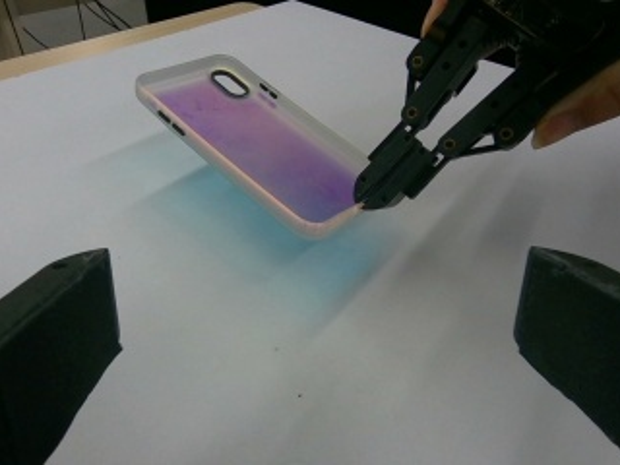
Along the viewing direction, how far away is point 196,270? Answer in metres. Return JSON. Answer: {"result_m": 0.22}
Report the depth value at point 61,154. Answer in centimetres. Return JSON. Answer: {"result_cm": 29}
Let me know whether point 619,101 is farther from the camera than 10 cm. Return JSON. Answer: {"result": true}
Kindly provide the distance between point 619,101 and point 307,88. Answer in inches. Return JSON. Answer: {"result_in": 11}
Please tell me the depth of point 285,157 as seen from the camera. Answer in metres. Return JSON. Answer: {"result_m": 0.24}
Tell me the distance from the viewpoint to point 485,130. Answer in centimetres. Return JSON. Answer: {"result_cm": 18}
